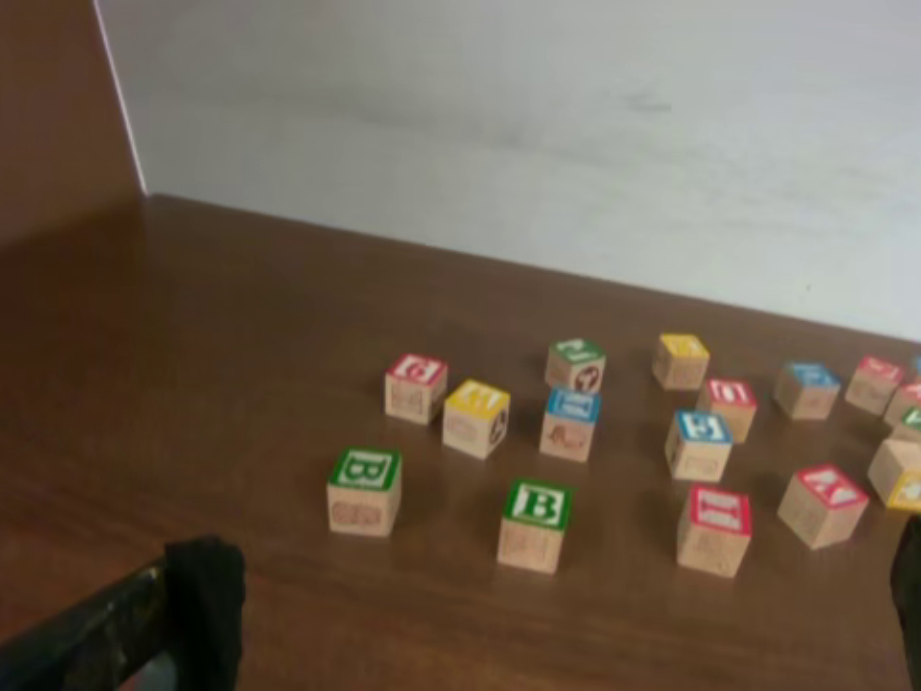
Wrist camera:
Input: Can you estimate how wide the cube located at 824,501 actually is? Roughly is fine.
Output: 2 inches
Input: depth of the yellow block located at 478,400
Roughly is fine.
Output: 15 inches
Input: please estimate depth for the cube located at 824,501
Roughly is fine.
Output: 13 inches
